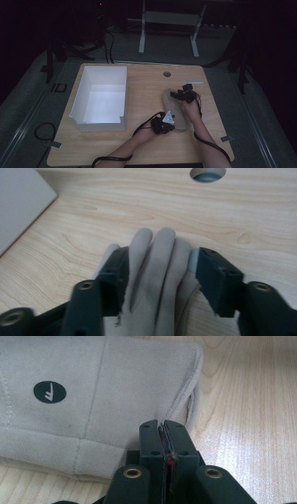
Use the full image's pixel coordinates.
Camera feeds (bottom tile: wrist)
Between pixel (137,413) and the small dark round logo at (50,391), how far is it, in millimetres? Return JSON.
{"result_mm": 49}
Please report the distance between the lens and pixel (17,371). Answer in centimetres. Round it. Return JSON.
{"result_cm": 12}
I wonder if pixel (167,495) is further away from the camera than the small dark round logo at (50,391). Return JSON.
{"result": false}
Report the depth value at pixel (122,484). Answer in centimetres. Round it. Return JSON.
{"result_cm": 6}
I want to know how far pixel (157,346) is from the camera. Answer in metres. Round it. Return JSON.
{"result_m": 0.15}
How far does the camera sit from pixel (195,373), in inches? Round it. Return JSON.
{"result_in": 5}
